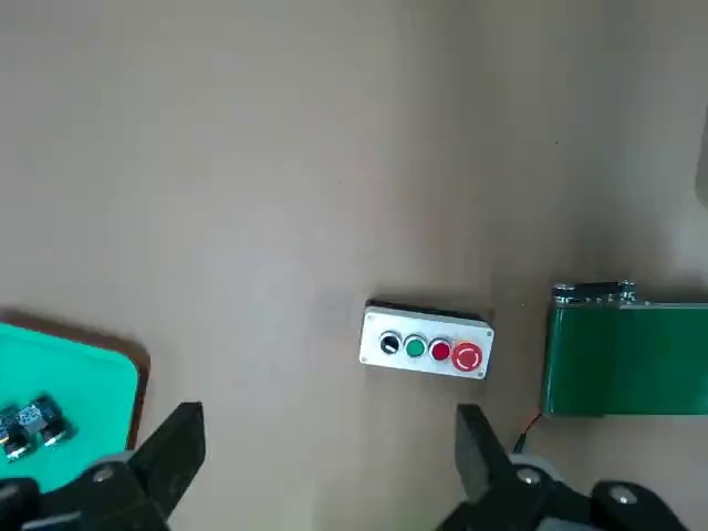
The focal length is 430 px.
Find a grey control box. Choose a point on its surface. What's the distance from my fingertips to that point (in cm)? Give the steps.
Where the fingertips would meet: at (333, 410), depth ≈ 15.6 cm
Grey control box: at (427, 341), depth ≈ 55.9 cm
Ahead = object depth - fingertip depth = 55.9 - 15.6 = 40.3 cm
Right of the fingertips ≈ 10.2 cm
Down from the fingertips ≈ 4.0 cm
Distance = √(ahead² + right² + down²) = √(40.3² + 10.2² + 4.0²) = 41.8 cm
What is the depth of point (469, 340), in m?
0.560
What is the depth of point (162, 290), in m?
0.619
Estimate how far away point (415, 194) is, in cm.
59.3
